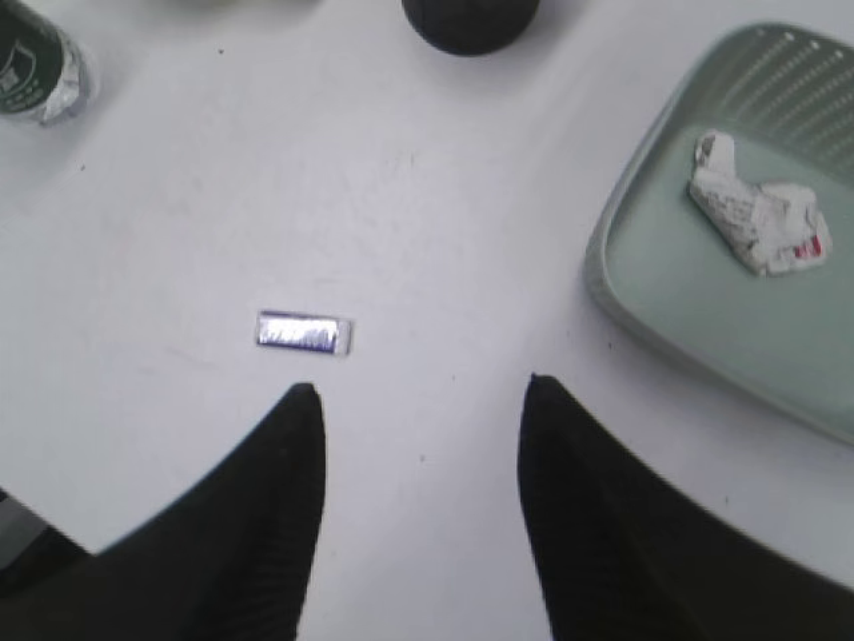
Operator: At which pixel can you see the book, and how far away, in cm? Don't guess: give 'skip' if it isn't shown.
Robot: skip
Operator: Locate the crumpled waste paper and estimate the distance from the camera (cm). Don't guess: give 'skip' if it isn't shown.
Robot: [755, 208], 33.5 cm
